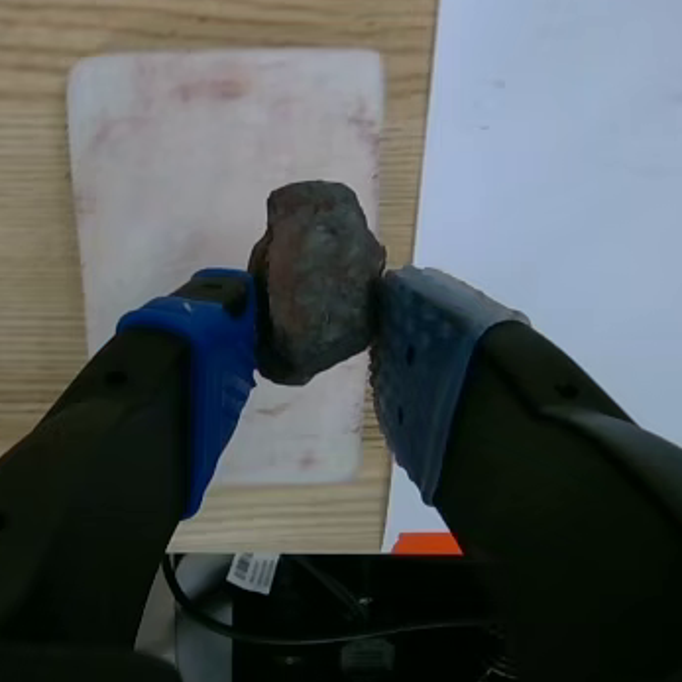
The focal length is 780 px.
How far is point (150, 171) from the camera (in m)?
0.152
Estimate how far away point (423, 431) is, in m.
0.119
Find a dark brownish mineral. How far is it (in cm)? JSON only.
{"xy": [317, 264], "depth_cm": 12.6}
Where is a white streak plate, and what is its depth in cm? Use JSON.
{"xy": [183, 158], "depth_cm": 15.1}
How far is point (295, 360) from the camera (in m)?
0.132
